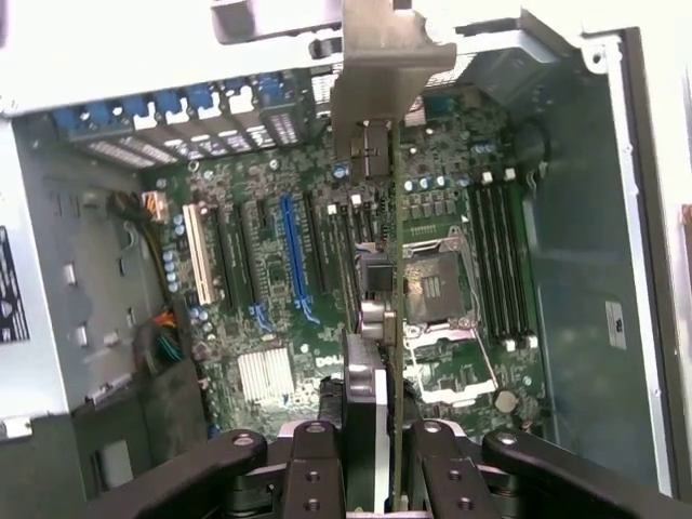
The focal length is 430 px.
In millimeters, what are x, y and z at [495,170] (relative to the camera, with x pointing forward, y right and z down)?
(375, 133, -83)

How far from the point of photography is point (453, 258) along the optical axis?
378mm

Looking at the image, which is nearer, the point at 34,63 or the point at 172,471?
the point at 172,471

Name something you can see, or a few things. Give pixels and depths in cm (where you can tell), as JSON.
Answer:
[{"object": "motherboard", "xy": [270, 323], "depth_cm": 37.8}, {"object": "gpu", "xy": [396, 270]}]

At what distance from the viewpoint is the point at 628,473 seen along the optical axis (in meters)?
0.273

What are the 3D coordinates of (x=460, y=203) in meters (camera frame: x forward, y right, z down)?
(0.378, 0.102, -0.054)

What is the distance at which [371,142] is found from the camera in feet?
0.402

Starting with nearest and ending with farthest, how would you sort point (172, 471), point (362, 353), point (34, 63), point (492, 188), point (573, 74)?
point (172, 471) → point (362, 353) → point (34, 63) → point (573, 74) → point (492, 188)

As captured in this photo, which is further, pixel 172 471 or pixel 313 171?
pixel 313 171

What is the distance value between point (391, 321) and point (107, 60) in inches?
8.36

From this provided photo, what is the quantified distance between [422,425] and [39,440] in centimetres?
22.9

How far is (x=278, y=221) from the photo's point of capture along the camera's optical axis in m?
0.375

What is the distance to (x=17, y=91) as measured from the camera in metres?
0.225

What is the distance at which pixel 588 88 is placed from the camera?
0.249 metres

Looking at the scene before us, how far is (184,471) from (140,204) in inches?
11.64

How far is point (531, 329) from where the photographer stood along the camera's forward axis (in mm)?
382

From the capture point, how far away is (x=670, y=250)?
0.230 m

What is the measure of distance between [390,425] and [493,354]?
11.66 inches
